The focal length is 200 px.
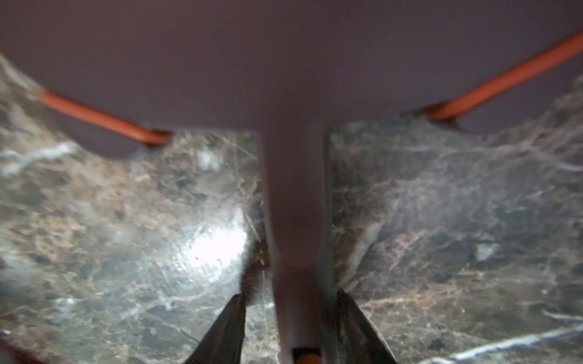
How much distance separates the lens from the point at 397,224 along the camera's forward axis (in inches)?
3.07

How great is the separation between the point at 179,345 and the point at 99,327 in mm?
46

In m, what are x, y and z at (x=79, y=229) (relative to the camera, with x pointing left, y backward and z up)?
(0.092, -0.089, -0.016)

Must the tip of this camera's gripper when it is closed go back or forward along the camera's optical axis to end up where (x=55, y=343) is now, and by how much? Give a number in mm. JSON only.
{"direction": "forward", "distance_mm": 29}

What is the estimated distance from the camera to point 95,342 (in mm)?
120

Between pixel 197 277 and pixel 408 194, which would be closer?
pixel 408 194

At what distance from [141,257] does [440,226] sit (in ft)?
0.414

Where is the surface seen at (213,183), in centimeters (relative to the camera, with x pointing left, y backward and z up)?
(2.8, -7.7, 0.2)

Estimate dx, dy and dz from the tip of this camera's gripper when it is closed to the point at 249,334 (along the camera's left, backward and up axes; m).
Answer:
(0.020, -0.014, -0.021)

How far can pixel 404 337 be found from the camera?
0.101 metres

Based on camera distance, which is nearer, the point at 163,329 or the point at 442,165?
the point at 442,165

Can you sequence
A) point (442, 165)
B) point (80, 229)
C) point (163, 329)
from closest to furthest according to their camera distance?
point (442, 165) < point (80, 229) < point (163, 329)

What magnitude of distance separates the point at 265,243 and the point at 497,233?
3.48 inches

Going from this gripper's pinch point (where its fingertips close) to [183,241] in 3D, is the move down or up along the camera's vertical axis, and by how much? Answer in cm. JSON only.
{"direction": "up", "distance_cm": 3.0}

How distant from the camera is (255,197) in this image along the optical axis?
0.078 meters

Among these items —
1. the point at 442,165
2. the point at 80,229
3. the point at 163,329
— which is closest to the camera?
the point at 442,165

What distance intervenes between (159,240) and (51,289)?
0.243 ft

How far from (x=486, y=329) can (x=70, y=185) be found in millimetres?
190

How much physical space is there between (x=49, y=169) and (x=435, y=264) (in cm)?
15.7

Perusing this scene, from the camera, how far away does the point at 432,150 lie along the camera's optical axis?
0.067 metres

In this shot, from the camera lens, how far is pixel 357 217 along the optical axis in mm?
78

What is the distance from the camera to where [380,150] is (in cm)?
6.8

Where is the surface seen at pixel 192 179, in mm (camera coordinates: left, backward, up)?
(36, -77, 4)

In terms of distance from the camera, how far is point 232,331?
72mm

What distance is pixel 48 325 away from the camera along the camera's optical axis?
0.385 ft

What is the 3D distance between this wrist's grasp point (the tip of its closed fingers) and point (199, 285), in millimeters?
42

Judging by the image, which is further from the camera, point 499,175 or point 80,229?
point 80,229
